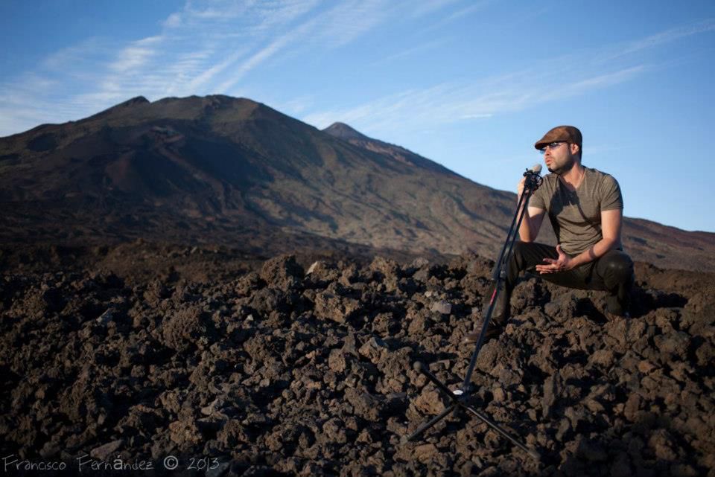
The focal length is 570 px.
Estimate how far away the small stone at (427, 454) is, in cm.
284.0
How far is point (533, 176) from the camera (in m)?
3.137
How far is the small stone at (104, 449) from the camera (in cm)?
318.2
